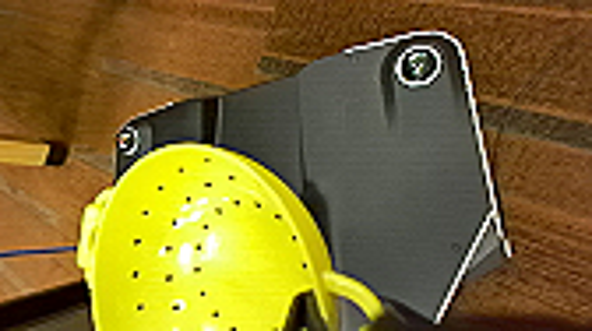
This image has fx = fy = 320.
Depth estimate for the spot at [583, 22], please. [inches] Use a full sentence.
In this image, the depth of the spot at [583, 22] is roughly 22.7 inches.
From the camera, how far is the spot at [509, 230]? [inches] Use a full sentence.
Seen from the camera, the spot at [509, 230] lies at a depth of 23.4 inches.
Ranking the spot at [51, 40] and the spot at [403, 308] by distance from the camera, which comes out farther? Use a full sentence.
Ranking the spot at [51, 40] and the spot at [403, 308] by depth, the farther comes out as the spot at [51, 40].
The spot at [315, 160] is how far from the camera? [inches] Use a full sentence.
The z-distance from the camera to the spot at [315, 160] is 18.5 inches.
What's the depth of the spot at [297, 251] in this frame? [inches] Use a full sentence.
The camera's distance to the spot at [297, 251] comes out to 5.9 inches.
